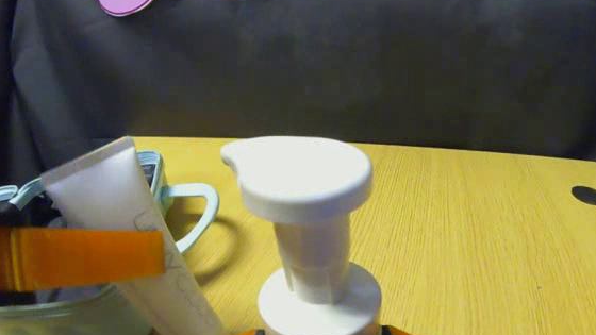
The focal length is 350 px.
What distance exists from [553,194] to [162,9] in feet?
2.56

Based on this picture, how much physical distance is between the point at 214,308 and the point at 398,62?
1.535 feet

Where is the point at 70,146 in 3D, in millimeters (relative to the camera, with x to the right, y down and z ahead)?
(-710, -89, 884)

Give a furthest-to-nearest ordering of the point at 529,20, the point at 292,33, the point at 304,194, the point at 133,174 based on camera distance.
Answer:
the point at 292,33, the point at 529,20, the point at 133,174, the point at 304,194

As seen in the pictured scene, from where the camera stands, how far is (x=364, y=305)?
0.338 feet

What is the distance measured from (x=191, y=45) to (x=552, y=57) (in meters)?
0.65

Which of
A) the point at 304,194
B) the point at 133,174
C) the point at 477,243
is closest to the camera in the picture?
the point at 304,194

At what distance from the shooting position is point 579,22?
35.1cm

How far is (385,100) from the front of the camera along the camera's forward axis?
1.762 feet

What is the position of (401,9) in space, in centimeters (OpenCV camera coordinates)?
(15.6, -28.5, 45.9)

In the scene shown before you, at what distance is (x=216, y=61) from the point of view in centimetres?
60.8

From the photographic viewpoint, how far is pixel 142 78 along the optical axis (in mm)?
679

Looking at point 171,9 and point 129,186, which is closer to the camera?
point 129,186

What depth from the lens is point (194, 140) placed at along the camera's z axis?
2.273 feet

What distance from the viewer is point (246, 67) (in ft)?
1.95

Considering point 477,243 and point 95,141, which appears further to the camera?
point 95,141

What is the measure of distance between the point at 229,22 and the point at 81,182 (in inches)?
20.45

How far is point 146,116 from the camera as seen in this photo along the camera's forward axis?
72.6 centimetres

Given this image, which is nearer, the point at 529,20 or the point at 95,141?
the point at 529,20

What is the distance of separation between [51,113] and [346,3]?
931mm

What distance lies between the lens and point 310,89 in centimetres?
57.4

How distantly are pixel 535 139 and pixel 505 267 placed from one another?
0.33 meters

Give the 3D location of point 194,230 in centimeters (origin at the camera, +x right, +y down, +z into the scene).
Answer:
(-9.8, 6.5, 30.2)
